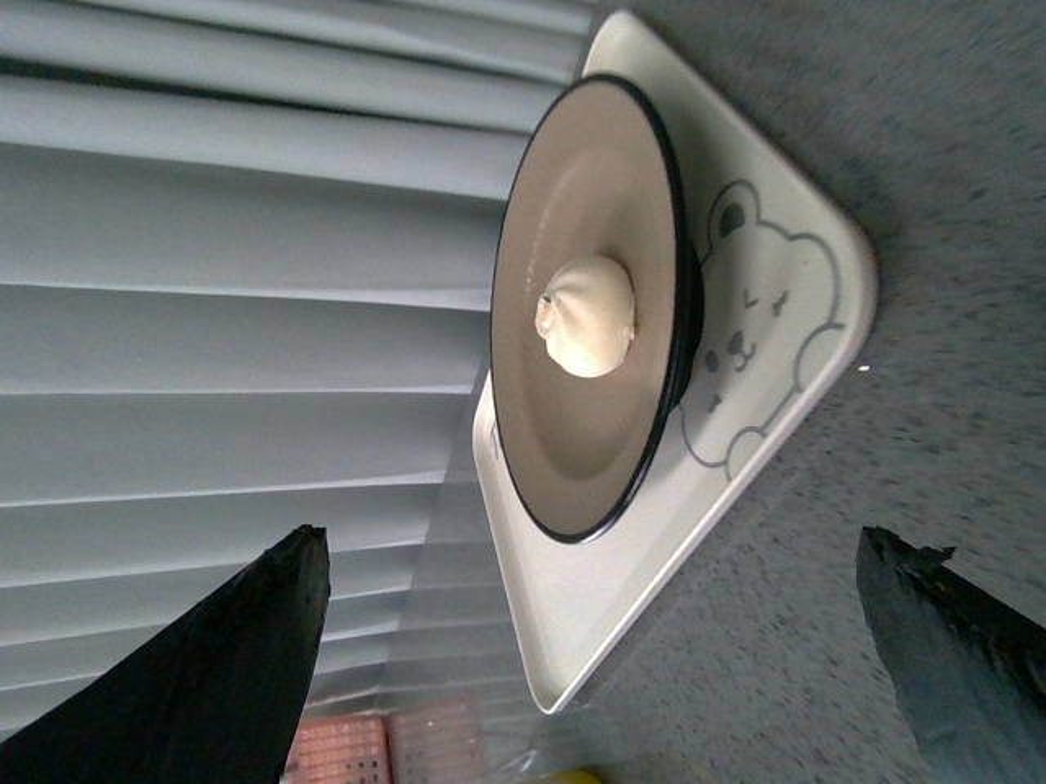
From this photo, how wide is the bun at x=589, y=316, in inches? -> 1.9 in
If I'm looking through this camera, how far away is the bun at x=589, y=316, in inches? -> 12.0 in
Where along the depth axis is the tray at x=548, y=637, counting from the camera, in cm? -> 45.3 cm
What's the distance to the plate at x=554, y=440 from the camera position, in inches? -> 14.7 in
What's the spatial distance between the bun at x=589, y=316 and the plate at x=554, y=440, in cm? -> 9.4 cm
